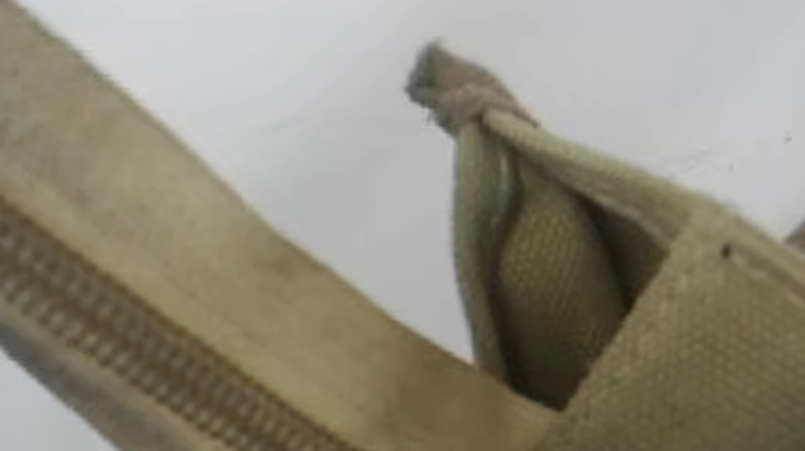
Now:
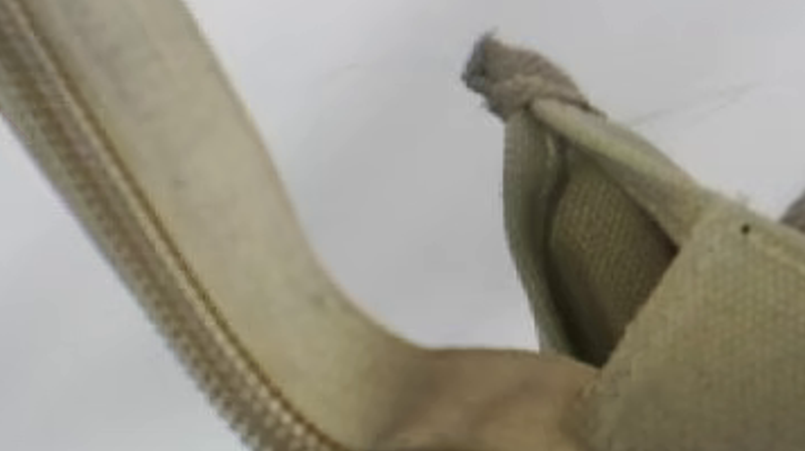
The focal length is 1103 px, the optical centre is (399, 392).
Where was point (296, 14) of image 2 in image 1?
[246, 36]
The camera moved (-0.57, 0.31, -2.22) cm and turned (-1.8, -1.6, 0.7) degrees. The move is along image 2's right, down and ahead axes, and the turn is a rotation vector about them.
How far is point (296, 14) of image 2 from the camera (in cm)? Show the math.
Same point in image 1: (246, 36)
Lens distortion: small
Corrected for the turn = (246, 36) rotated by (1.8, 1.6, -0.7) degrees = (271, 0)
Parallax in x = 271 - 296 = -25 px
Pixels from centre = 271 - 399 = -128 px
Depth = (focal length · move right - pixels from centre · move ahead) / parallax = (1103 · (-0.57) - (-128) · (-2.22)) / (-25) = (-628.71 - 284.16) / (-25) = -912.87 / (-25) = 36.5 cm
